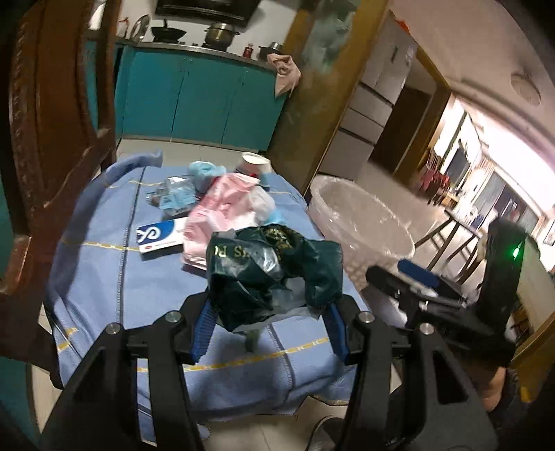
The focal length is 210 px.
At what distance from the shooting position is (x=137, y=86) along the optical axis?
108.3 cm

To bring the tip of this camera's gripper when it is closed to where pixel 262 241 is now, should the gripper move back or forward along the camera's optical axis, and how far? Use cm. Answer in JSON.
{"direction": "back", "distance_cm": 3.0}

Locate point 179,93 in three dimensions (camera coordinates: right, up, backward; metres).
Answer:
(-0.660, 0.957, -1.255)

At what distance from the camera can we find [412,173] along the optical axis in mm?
3413

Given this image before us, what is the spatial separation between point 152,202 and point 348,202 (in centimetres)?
47.6

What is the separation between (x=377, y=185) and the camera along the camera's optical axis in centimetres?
261.9

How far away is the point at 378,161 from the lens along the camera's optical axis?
3.844 m

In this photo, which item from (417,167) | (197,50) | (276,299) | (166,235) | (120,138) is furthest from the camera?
(417,167)

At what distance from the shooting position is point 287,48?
59.84 inches

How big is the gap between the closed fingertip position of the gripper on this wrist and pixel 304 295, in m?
0.042

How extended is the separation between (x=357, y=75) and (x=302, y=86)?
0.588 meters

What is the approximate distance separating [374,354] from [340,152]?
6.768 feet

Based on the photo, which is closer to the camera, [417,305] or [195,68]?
[417,305]

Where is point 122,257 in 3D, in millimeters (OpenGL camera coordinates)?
(-183, -43, -219)

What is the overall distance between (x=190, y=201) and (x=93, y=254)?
162mm

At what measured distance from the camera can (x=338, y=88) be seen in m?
1.028

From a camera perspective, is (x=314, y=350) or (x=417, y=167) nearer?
(x=314, y=350)

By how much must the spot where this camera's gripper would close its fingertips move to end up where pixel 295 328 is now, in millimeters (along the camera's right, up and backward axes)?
(31, -86, -95)

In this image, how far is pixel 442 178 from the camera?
3149 mm

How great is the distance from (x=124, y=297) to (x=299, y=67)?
189.6 cm

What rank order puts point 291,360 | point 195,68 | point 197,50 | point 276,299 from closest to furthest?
point 276,299, point 291,360, point 197,50, point 195,68

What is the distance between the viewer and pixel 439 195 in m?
3.357

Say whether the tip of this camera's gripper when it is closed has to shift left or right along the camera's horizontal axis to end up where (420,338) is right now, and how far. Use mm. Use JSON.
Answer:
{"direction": "right", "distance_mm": 57}

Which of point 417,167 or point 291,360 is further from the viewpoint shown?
point 417,167

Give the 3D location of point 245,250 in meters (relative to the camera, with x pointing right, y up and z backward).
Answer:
(-0.010, -0.011, -0.090)

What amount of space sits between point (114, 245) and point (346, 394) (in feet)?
1.327

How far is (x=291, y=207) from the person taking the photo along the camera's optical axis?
42.5 cm
